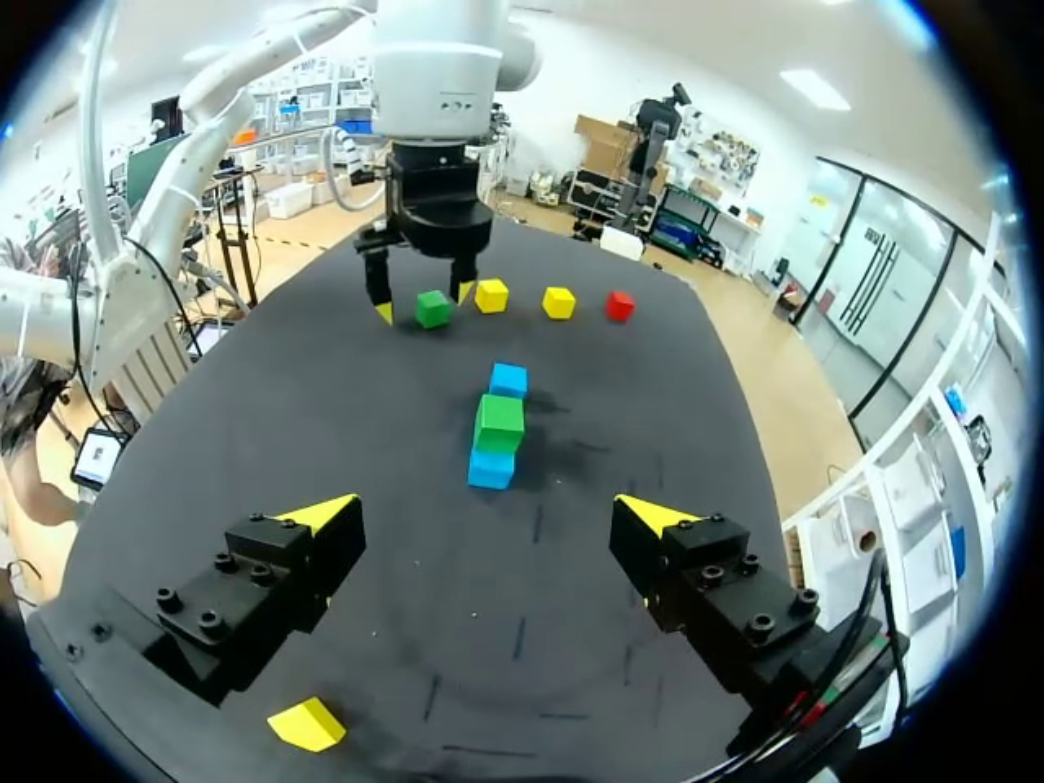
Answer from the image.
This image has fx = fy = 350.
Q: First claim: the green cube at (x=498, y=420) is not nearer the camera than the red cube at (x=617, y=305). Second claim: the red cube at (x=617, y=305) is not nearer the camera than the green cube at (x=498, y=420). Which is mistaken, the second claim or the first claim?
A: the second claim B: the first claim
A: B
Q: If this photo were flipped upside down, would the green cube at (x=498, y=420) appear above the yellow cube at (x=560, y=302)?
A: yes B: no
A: A
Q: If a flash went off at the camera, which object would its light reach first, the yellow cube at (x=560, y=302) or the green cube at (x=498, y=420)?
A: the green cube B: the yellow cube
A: A
